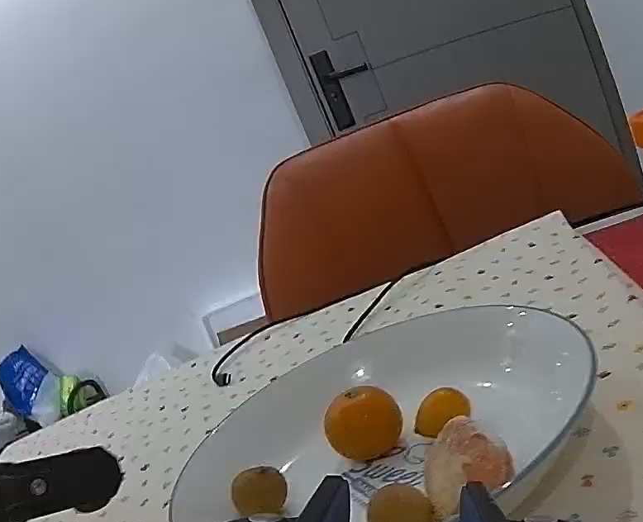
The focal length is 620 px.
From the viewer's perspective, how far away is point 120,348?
200.5 centimetres

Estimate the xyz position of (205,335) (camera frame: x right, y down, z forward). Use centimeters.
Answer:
(-37.6, 23.3, 196.0)

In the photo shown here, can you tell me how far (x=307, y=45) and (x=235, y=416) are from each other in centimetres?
153.5

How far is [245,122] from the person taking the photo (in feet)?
5.896

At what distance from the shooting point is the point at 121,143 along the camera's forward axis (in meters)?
1.850

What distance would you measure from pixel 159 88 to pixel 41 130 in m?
0.439

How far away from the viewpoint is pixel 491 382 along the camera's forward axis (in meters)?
0.305

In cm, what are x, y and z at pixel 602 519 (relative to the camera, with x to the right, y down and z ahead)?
(10.1, 9.3, 19.4)

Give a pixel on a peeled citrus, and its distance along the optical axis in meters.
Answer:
(468,461), 0.221 meters

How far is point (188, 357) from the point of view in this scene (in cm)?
191.2

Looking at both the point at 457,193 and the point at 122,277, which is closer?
the point at 457,193

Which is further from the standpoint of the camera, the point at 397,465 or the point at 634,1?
the point at 634,1

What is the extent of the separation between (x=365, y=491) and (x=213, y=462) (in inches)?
3.38

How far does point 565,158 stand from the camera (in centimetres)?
71.9

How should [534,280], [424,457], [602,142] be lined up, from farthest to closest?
[602,142]
[534,280]
[424,457]

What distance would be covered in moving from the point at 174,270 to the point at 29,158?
2.124 ft

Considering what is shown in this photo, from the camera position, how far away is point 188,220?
1.881 metres

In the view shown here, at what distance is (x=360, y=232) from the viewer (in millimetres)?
746
